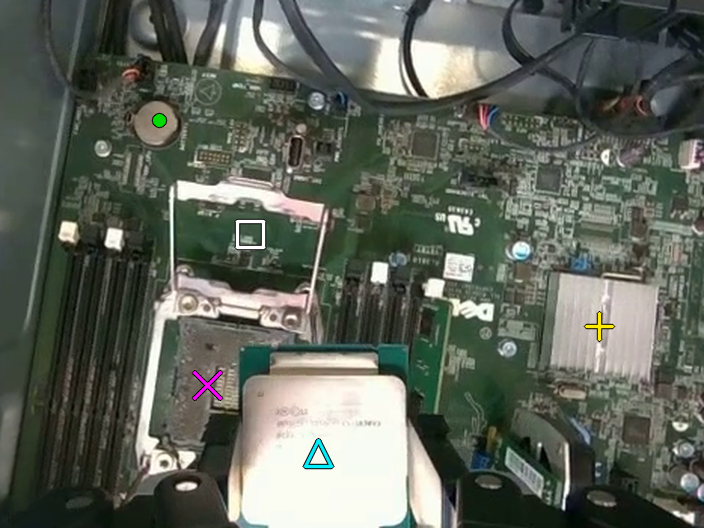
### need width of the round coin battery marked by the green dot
0.022 m.

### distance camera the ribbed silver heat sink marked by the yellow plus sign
0.256 m.

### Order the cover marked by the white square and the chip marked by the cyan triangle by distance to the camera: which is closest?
The chip.

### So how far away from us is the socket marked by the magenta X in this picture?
0.265 m.

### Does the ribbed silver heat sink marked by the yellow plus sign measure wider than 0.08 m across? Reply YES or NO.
NO.

